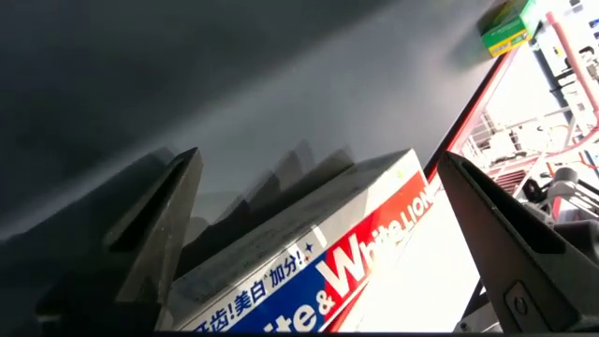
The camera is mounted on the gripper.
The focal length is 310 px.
Query: Is the distance from the camera to the spot at pixel (x=159, y=62) smaller than the distance from the camera to the spot at pixel (x=361, y=70)?
A. Yes B. No
Result: A
Query: So how far away from us is the spot at pixel (x=479, y=69) in this picture?
A. 0.608 meters B. 0.314 meters
Result: B
Query: How far away does the spot at pixel (x=67, y=194) sit from the point where this was shot?
A. 0.050 meters B. 0.216 meters C. 0.448 meters D. 0.104 meters
Result: D
Query: I wonder if the spot at pixel (x=496, y=194) is further away from the camera than the spot at pixel (x=219, y=136).
A. Yes B. No
Result: B
Query: Report the depth value at the spot at pixel (x=415, y=57).
A. 0.176 meters B. 0.247 meters
Result: B
Query: In three-dimensional space, how far apart are the spot at pixel (x=219, y=136) and the spot at pixel (x=159, y=62)?
A. 0.069 meters B. 0.040 meters
Result: B
Query: Compute the norm of the vector from the spot at pixel (x=361, y=70) to the spot at pixel (x=479, y=69).
A. 0.053 meters B. 0.123 meters C. 0.081 meters D. 0.187 meters
Result: D
Query: Could you tell me how far apart the spot at pixel (x=496, y=194) and the spot at pixel (x=415, y=57) really are?
A. 0.126 meters B. 0.185 meters C. 0.085 meters D. 0.058 meters
Result: B
